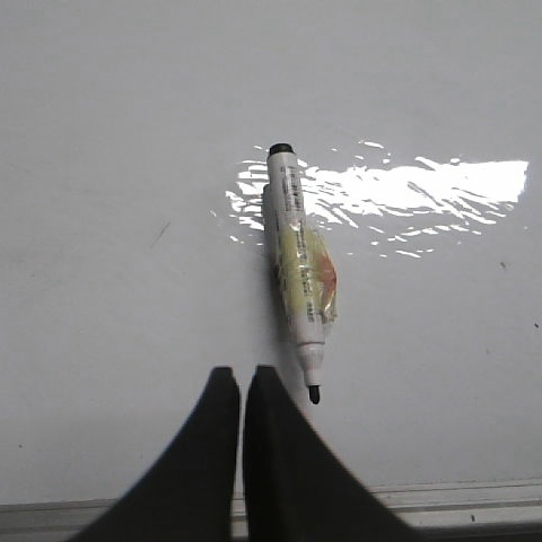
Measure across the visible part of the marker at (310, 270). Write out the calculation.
Real size ≈ 2.7 cm
Edge pixels: (278, 278), (331, 265)
Size in the image = √((331 - 278)² + (278 - 265)²) = 55 px
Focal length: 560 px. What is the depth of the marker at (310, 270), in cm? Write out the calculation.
Distance from the camera = focal length · real size / size in the image = 560 · 2.7 / 55 = 27.5 cm
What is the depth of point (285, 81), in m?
0.34
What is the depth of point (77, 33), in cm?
34.5
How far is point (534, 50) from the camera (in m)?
0.36
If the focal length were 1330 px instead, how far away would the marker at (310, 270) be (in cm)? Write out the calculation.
Distance from the camera = focal length · real size / size in the image = 1330 · 2.7 / 55 = 65.3 cm
